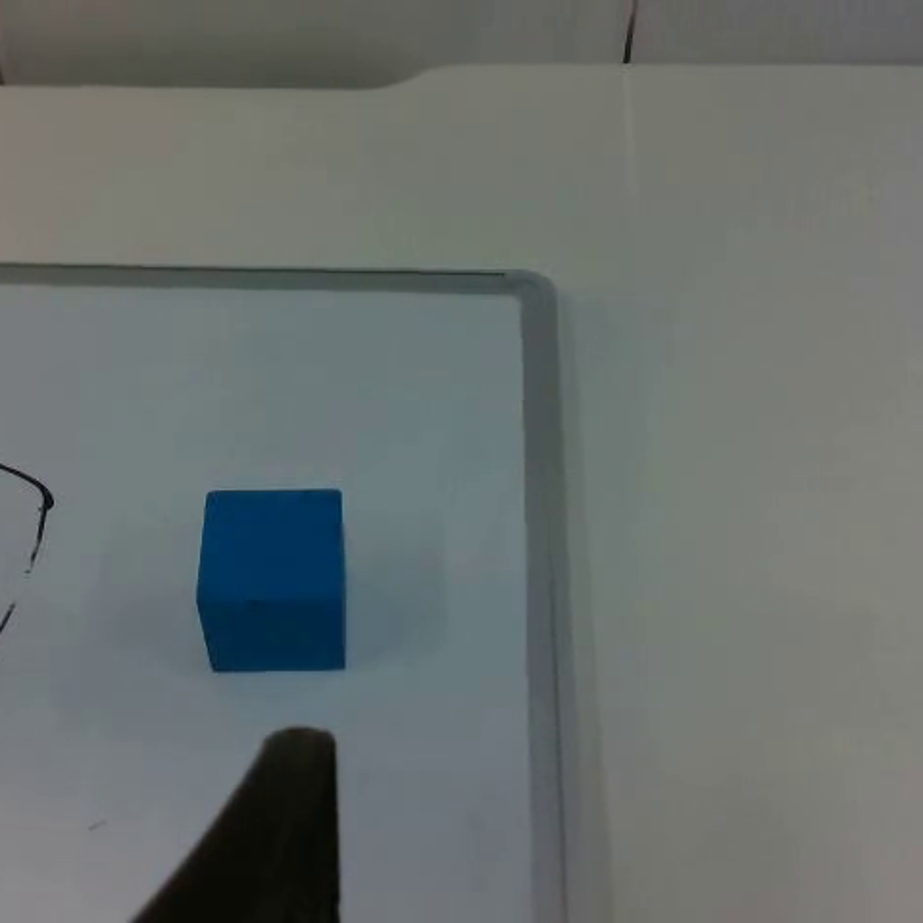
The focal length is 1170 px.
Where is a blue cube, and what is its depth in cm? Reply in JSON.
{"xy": [270, 575], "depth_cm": 39.5}
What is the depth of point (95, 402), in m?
0.53
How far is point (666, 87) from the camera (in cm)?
65.6
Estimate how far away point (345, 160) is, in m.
0.63
